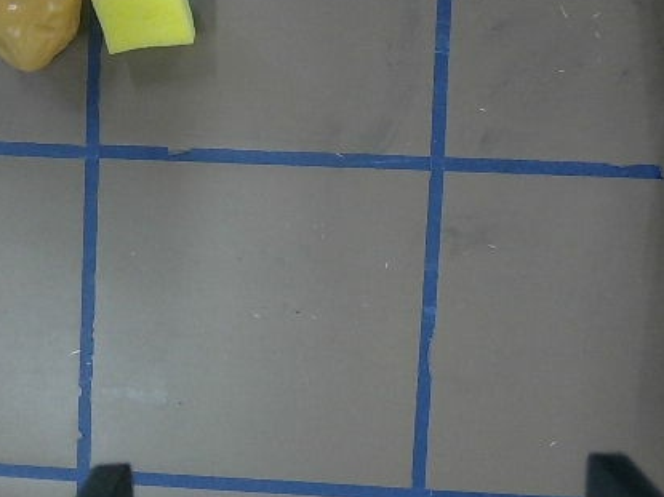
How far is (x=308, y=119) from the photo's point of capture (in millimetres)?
511

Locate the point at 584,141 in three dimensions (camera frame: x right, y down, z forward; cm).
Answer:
(17.2, -7.3, 51.1)

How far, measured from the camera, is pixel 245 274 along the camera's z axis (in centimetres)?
52.5

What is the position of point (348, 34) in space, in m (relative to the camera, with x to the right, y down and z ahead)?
(0.011, -0.147, 0.503)

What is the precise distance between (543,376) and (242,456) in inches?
8.68

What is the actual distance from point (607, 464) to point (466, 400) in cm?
39.8

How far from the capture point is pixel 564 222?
518mm

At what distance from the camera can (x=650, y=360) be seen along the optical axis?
1.736 ft

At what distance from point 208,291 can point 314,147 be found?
0.127 meters

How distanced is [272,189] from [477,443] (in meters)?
0.231

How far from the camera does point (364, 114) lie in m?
0.510

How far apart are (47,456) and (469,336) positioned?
318 millimetres

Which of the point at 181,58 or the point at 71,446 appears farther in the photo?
the point at 71,446

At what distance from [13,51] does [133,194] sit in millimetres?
123

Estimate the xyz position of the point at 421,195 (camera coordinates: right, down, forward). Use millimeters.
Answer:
(62, -37, 517)

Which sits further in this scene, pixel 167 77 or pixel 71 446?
pixel 71 446

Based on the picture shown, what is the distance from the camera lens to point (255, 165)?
51.5cm

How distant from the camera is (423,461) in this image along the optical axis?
0.540 metres

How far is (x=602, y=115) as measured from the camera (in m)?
0.509

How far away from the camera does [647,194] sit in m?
0.515
